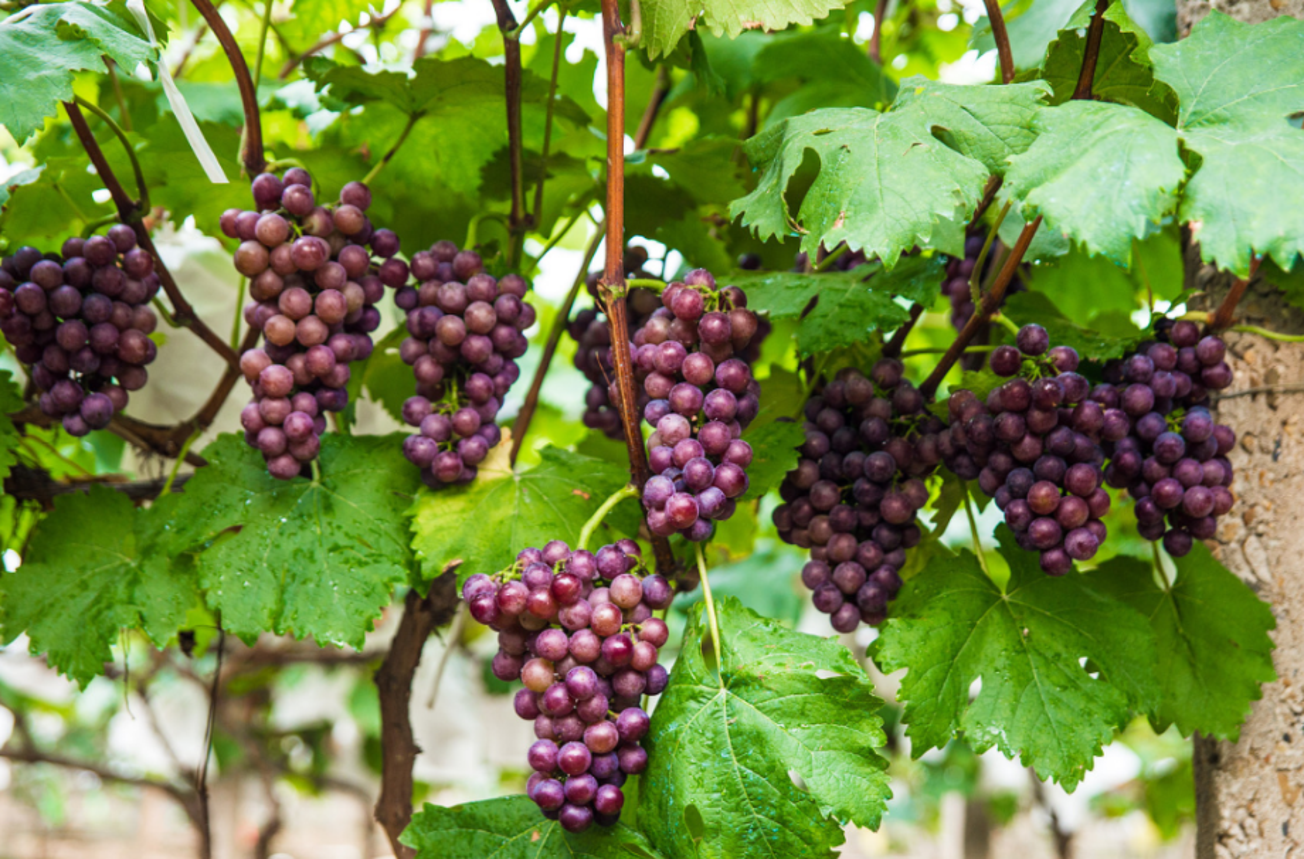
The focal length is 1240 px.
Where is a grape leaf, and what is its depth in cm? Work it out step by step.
Position in the image: (1016, 661)
Edge pixels: (883, 627), (1155, 698)
Apparent size = √((1155 - 883)² + (698 - 627)²) = 281 px
Actual size ≈ 16.0 cm
Distance = focal length × actual size / apparent size = 1240 × 16.0 / 281 = 70.6 cm
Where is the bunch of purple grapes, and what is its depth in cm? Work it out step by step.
Position in the image: (306, 306)
Edge pixels: (287, 479), (306, 170)
Apparent size = √((306 - 287)² + (479 - 170)²) = 310 px
Actual size ≈ 17.5 cm
Distance = focal length × actual size / apparent size = 1240 × 17.5 / 310 = 70.0 cm
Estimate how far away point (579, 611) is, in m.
0.609
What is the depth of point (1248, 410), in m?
0.784
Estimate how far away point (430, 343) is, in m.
0.740
